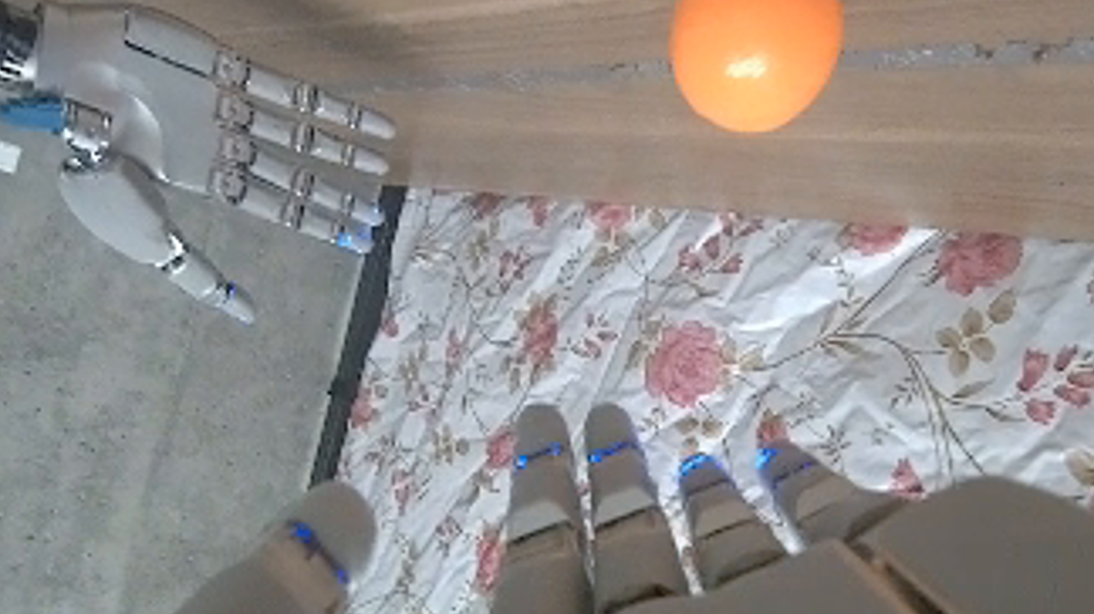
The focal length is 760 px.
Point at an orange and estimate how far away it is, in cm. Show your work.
Pixel: (758, 18)
Opposite edges: (673, 30), (842, 30)
Size in the image = 842 - 673 = 169 px
Physical size ≈ 7.0 cm
Distance from the camera = focal length · physical size / size in the image = 760 · 7.0 / 169 = 31.5 cm
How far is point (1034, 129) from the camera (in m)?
0.430
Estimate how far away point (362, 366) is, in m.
1.059
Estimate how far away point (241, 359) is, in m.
1.002
